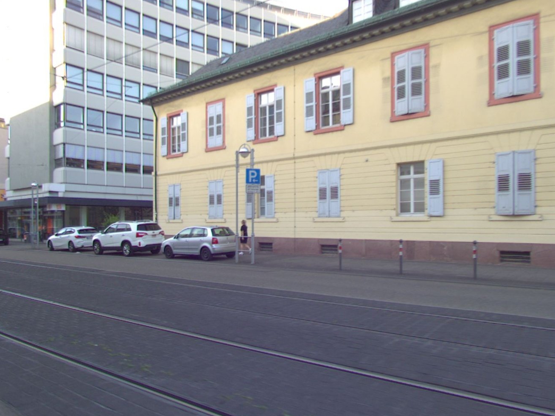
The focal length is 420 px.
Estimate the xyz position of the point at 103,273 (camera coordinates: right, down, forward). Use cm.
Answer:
(-534, 195, 1278)

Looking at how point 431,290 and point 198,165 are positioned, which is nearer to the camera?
point 431,290

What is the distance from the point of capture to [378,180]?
16.9m

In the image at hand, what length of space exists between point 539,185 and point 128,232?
1711 centimetres

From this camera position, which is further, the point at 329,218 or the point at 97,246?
the point at 97,246

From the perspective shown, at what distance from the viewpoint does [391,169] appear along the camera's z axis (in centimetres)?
1661

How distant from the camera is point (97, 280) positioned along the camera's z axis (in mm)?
10816

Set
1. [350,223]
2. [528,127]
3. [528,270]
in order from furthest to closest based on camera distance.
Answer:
[350,223]
[528,127]
[528,270]

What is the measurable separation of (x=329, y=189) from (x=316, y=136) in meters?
2.37

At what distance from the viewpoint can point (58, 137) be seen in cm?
3449

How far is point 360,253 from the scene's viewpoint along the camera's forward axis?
680 inches

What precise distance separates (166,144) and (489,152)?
17539 mm

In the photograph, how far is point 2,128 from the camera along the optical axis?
49.6m

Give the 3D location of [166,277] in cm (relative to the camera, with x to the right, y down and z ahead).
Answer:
(-331, 200, 1246)

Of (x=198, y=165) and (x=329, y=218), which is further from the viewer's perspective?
(x=198, y=165)

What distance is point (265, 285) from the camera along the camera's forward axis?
10670 millimetres

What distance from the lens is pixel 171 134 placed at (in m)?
25.4

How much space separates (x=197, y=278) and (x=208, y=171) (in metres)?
11.6

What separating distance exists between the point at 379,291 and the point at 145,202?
3187cm

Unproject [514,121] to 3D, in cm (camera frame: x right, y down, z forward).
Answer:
(768, -274, 1410)

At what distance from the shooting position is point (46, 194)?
35.9 meters

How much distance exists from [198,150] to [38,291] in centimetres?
1540

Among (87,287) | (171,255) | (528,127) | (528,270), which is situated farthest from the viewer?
(171,255)
